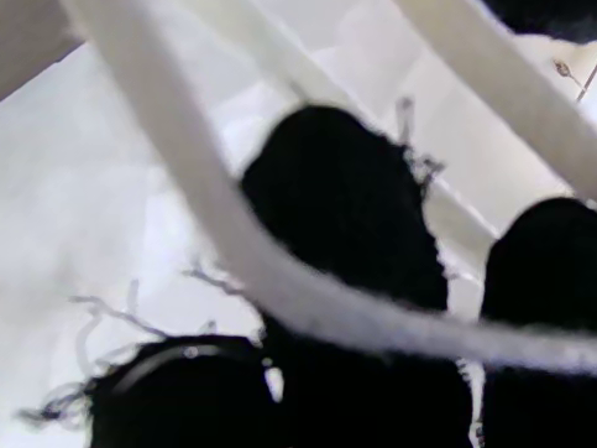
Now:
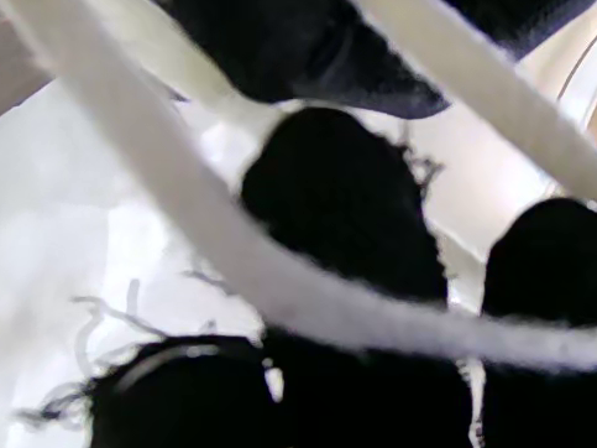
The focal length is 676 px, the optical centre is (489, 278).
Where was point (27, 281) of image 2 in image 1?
[69, 238]
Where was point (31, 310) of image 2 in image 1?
[72, 266]
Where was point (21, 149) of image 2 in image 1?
[62, 105]
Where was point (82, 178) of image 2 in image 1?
[121, 137]
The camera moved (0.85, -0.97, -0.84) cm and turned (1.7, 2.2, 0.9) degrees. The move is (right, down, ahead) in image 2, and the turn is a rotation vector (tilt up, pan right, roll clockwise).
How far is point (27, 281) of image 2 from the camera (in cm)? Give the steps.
Match in image 1: (69, 238)
Lens distortion: small
Without the rotation = (69, 238) rotated by (-1.7, -2.2, -0.9) degrees = (32, 264)
Shift in y = 264 - 281 = -17 px
Pixels from centre = 264 - 278 = -14 px
Depth = (focal length · move down - pixels from centre · move ahead) / shift = (676 · (-0.97) - (-14) · (-0.84)) / (-17) = (-655.72 - 11.76) / (-17) = -667.48 / (-17) = 39.3 cm
